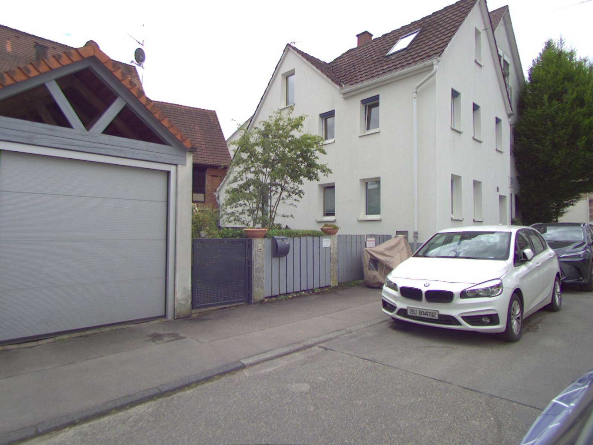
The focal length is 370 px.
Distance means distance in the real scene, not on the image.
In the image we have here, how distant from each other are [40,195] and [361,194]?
9097 mm

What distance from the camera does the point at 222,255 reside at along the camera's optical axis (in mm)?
6705

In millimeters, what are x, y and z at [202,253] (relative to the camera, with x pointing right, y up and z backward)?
(-1687, -536, -6517)

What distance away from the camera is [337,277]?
9.07 meters

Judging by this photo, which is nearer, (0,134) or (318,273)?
(0,134)

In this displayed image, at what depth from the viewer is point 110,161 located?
5324mm

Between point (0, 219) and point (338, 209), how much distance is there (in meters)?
9.62

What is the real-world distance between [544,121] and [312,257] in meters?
16.5

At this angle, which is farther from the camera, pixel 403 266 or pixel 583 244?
pixel 583 244

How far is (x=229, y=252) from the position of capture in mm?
6876

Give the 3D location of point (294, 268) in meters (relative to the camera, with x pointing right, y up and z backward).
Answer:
(-0.05, -0.97, -8.04)

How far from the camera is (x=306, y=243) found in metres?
8.29

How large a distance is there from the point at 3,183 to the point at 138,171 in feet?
5.85

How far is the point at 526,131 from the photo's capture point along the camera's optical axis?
19.4 m

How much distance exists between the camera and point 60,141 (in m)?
4.79

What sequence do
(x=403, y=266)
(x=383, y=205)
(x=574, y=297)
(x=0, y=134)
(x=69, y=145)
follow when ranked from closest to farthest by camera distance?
(x=0, y=134) < (x=69, y=145) < (x=403, y=266) < (x=574, y=297) < (x=383, y=205)

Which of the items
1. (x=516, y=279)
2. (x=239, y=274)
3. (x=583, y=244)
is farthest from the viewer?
(x=583, y=244)

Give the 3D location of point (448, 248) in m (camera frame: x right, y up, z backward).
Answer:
(2.95, -0.49, -7.43)

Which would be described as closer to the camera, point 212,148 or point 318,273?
point 318,273

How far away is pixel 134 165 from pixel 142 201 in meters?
0.56

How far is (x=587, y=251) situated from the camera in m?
9.00

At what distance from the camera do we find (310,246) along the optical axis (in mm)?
8385

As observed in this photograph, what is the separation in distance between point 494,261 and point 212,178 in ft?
86.5
